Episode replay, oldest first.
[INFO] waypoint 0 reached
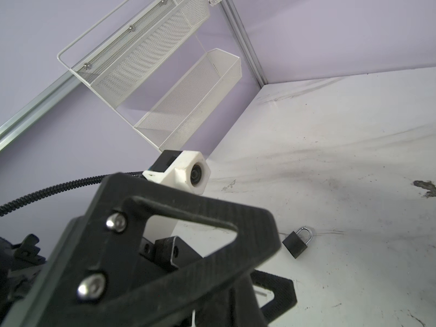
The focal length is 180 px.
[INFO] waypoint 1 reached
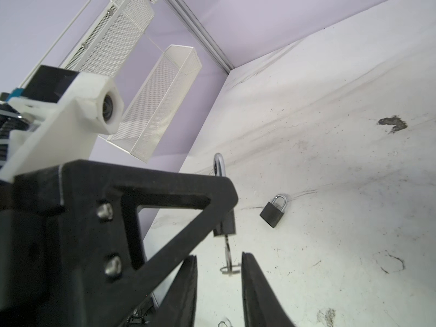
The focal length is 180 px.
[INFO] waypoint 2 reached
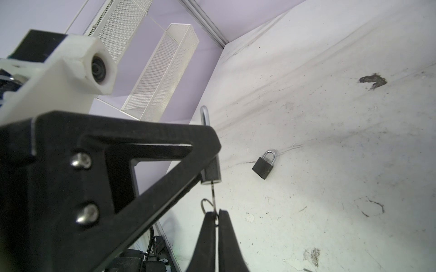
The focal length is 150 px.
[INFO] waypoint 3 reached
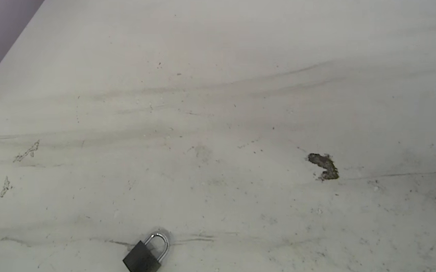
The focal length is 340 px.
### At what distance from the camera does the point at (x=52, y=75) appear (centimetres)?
Around 49.9cm

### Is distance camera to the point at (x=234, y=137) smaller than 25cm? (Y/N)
N

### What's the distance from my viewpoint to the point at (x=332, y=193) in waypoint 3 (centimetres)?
Around 38.4cm

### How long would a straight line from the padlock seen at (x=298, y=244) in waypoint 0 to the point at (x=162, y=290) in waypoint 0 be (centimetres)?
Around 30.3cm

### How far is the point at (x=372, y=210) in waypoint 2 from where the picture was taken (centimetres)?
Around 17.4cm

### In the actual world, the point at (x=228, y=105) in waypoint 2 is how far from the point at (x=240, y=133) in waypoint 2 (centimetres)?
Around 12.2cm

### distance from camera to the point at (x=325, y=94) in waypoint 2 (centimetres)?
Around 26.8cm

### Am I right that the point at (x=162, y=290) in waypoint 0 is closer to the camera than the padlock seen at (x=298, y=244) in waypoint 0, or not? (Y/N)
Y

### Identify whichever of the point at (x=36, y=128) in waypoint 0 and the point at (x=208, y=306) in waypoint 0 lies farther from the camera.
The point at (x=36, y=128) in waypoint 0

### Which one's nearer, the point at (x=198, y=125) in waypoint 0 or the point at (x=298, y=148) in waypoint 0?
The point at (x=298, y=148) in waypoint 0

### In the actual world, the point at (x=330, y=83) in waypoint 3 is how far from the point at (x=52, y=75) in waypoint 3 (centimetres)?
Around 38.8cm

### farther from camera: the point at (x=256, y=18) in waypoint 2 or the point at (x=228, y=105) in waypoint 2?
The point at (x=256, y=18) in waypoint 2

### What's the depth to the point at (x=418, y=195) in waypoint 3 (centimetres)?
Around 37.6cm

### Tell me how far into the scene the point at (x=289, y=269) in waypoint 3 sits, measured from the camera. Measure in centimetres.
Around 36.0cm

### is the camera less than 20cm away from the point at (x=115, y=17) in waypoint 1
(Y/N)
N

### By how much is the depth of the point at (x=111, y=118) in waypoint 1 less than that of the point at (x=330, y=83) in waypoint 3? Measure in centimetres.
29.6cm

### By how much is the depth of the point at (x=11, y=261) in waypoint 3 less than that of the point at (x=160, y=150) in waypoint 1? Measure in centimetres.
25.2cm

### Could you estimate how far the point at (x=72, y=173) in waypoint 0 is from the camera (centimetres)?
Around 49.8cm

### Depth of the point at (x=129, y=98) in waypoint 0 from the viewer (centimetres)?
Around 51.5cm

